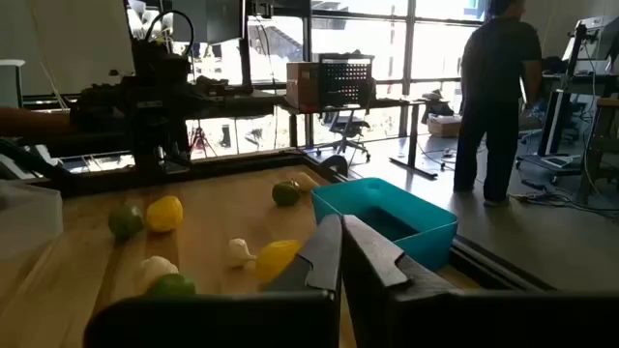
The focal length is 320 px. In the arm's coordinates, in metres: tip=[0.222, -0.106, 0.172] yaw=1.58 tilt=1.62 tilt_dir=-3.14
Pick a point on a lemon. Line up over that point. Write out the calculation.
Lemon: pixel (164, 212)
Spot straight below the gripper: below the picture
Gap right in the picture ~ -0.240 m
Gap up in the picture ~ 0.341 m
Picture right, in the arm's axes = (cos(yaw), sin(yaw)) = (cos(1.58), sin(1.58)) = (-0.009, 1.000)
Picture up, in the arm's axes = (-sin(yaw), cos(yaw)) = (-1.000, -0.009)
Move = gap right * picture right + gap up * picture up = -0.240 * (-0.009, 1.000) + 0.341 * (-1.000, -0.009) = (-0.339, -0.243) m
Target = tip + move = (0.222, -0.106) + (-0.339, -0.243) = (-0.117, -0.349) m
Length of the move = sqrt((-0.339)**2 + (-0.243)**2) = 0.417 m
Lined up to begin with (within 0.02 m)? 0.417 >= 0.02, so no
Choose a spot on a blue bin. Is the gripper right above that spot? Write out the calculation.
Blue bin: pixel (374, 197)
Spot straight below the gripper: below the picture
Gap right in the picture ~ 0.090 m
Gap up in the picture ~ 0.387 m
Picture right, in the arm's axes = (cos(yaw), sin(yaw)) = (cos(1.58), sin(1.58)) = (-0.009, 1.000)
Picture up, in the arm's axes = (-sin(yaw), cos(yaw)) = (-1.000, -0.009)
Move = gap right * picture right + gap up * picture up = 0.090 * (-0.009, 1.000) + 0.387 * (-1.000, -0.009) = (-0.388, 0.087) m
Target = tip + move = (0.222, -0.106) + (-0.388, 0.087) = (-0.166, -0.019) m
Length of the move = sqrt((-0.388)**2 + 0.087**2) = 0.398 m
Lined up (within 0.02 m)? 0.398 >= 0.02, so no
